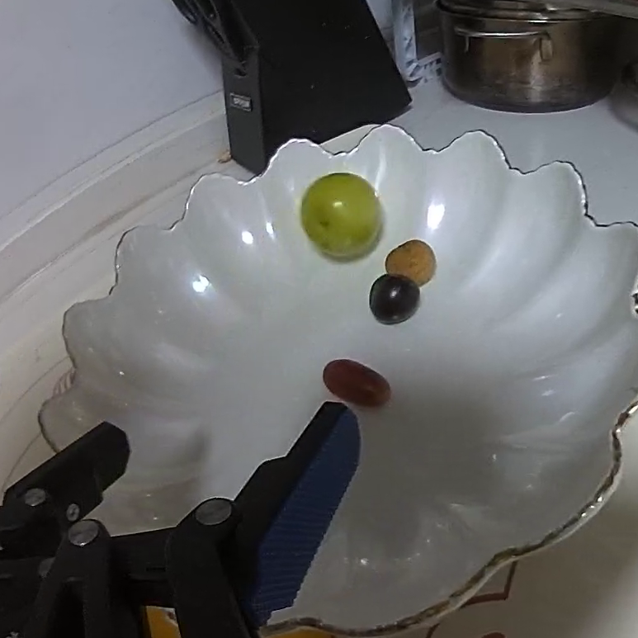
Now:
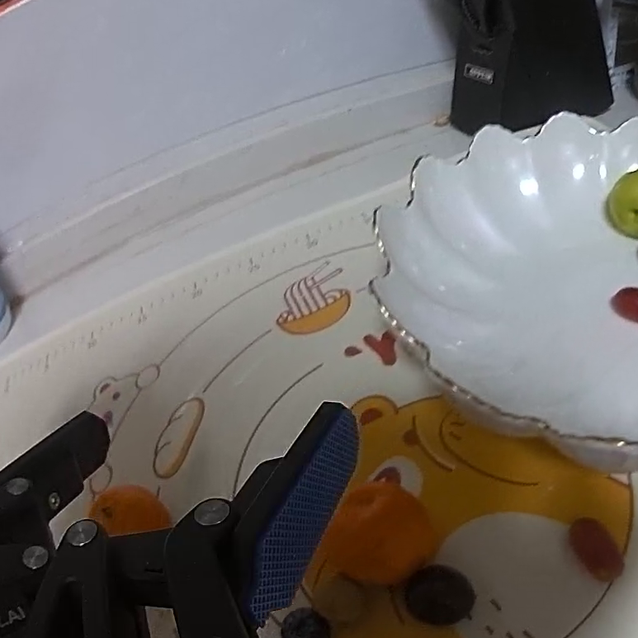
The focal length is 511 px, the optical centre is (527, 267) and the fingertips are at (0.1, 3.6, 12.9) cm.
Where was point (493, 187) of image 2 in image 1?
[216, 244]
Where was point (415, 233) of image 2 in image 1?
[119, 325]
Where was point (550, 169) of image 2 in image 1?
[279, 211]
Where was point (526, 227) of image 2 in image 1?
[253, 286]
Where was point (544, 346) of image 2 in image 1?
[250, 443]
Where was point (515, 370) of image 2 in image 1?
[212, 478]
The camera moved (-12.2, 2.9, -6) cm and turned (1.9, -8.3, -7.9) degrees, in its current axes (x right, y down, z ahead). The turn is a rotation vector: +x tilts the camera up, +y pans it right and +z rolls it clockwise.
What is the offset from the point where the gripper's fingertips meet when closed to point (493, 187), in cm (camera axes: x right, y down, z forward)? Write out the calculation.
Match in image 1: (216, 244)
Lens distortion: too large to triangulate
Depth ≈ 35.3 cm
Right of the camera = (x - centre x) × depth / focal length = (493 - 527) × 35.3 / 511 = -2.3 cm
Down from the camera = (y - centre y) × depth / focal length = (187 - 267) × 35.3 / 511 = -5.5 cm
Offset = (right, down, depth) - fingertips = (-2.3, -5.5, 35.3) - (0.1, 3.6, 12.9) = (-2.4, -9.1, 22.4) cm
Between the fingers? no
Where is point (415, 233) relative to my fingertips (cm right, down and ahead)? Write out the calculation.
Match in image 1: (119, 325)
Lens distortion: too large to triangulate
Depth ≈ 29.1 cm
Right of the camera = (x - centre x) × depth / focal length = (415 - 527) × 29.1 / 511 = -6.4 cm
Down from the camera = (y - centre y) × depth / focal length = (233 - 267) × 29.1 / 511 = -1.9 cm
Offset = (right, down, depth) - fingertips = (-6.4, -1.9, 29.1) - (0.1, 3.6, 12.9) = (-6.5, -5.5, 16.2) cm
Between the fingers? no
